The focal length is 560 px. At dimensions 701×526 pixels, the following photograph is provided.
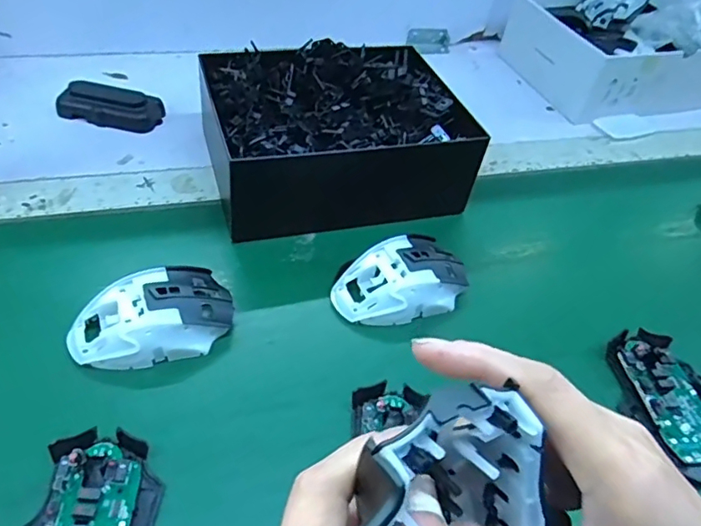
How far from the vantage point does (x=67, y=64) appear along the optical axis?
65.1cm

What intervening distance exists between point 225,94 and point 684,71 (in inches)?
22.42

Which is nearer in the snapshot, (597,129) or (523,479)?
(523,479)

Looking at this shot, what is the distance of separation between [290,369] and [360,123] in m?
0.237

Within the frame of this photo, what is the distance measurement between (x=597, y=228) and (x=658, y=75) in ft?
0.700

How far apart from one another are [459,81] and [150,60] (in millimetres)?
417

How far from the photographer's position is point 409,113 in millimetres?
523

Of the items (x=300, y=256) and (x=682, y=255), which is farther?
(x=682, y=255)

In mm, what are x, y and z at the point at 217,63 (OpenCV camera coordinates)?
(-131, -195, 538)

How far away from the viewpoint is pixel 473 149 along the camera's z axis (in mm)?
507

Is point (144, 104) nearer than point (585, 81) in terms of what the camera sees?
Yes

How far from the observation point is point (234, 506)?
0.333m

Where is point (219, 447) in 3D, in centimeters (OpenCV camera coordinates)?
(-8.4, 11.8, 35.2)

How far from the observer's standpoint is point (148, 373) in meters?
0.381

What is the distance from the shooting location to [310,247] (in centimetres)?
49.1

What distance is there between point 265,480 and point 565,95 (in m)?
0.593

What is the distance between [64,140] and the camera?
0.550 m

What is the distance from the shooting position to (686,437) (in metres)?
0.401

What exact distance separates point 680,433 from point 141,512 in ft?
1.190

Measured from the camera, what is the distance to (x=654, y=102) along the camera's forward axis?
0.722m

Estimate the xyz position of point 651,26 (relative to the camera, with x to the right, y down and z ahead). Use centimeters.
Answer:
(40.0, -31.6, 76.7)

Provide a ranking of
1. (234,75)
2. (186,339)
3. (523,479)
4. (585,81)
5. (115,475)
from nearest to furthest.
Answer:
(523,479) → (115,475) → (186,339) → (234,75) → (585,81)

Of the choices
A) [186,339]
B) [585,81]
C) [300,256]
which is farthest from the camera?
[585,81]
